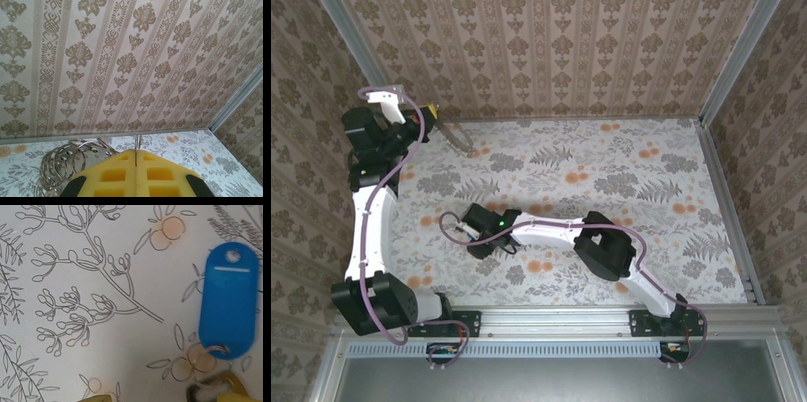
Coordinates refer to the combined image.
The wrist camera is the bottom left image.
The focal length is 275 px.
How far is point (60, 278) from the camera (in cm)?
12.6
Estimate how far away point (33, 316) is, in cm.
12.5
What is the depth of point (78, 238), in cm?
12.7
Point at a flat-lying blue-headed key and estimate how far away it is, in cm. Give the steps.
Position in the image: (229, 299)
Opposite edges: (224, 359), (234, 242)
Apparent size = √((234 - 224)² + (359 - 242)²) = 117 px
Actual size ≈ 5.0 cm
Distance = focal length × actual size / apparent size = 275 × 5.0 / 117 = 11.8 cm
